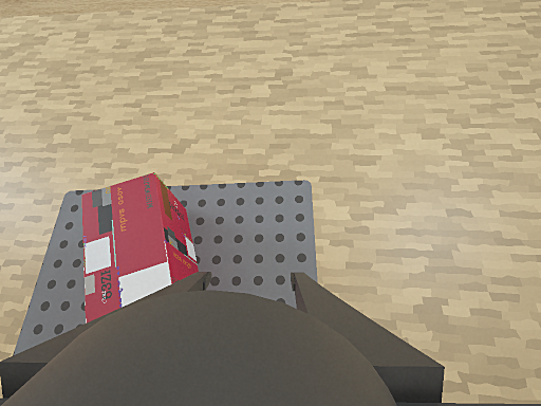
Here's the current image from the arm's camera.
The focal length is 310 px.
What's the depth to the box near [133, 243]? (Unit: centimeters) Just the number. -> 27.0
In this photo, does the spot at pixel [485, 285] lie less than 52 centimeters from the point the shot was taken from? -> Yes.
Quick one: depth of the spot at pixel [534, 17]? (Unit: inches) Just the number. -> 18.5
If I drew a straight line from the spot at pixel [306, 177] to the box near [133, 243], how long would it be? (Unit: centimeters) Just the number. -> 21.7
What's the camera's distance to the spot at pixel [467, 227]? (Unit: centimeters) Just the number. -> 34.3
